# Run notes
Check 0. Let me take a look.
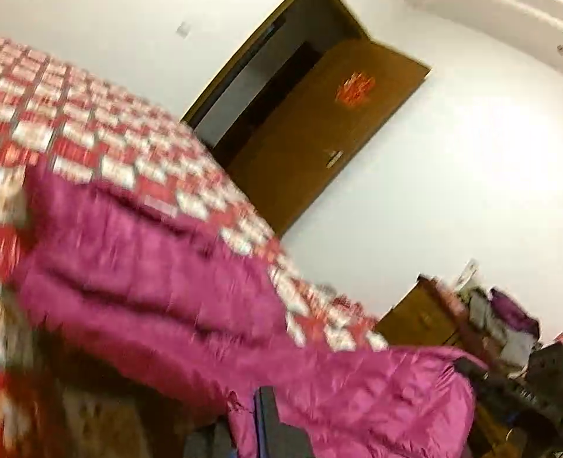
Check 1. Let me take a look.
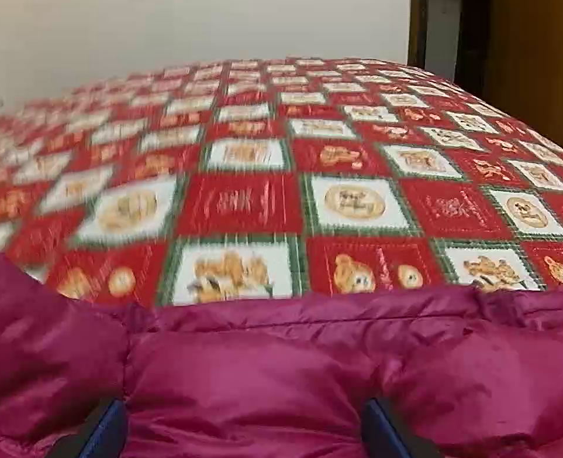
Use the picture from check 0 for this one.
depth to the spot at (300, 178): 2.84 meters
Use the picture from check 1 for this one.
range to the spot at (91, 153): 0.43 meters
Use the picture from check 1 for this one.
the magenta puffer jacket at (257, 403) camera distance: 0.12 meters
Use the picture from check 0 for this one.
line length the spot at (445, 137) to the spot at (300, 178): 1.16 meters
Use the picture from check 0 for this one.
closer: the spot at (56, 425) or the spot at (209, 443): the spot at (209, 443)
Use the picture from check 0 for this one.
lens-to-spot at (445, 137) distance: 2.29 meters
